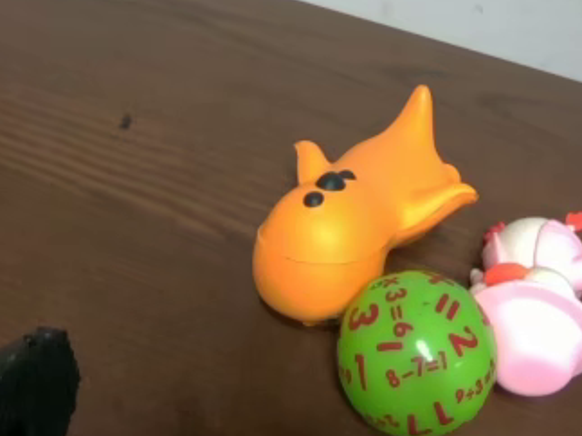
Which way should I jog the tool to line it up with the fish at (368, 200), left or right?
right

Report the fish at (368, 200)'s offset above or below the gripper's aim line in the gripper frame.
down: 6.3 cm

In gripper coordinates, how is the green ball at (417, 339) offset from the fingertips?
right: 2.8 cm; down: 8.3 cm; forward: 9.2 cm

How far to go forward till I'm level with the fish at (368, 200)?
15.8 cm

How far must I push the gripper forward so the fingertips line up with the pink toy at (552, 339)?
11.8 cm

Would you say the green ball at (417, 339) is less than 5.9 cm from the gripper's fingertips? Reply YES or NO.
NO

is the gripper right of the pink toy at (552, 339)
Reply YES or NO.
NO

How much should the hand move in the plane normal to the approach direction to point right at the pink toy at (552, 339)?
right: 9.0 cm; down: 10.8 cm

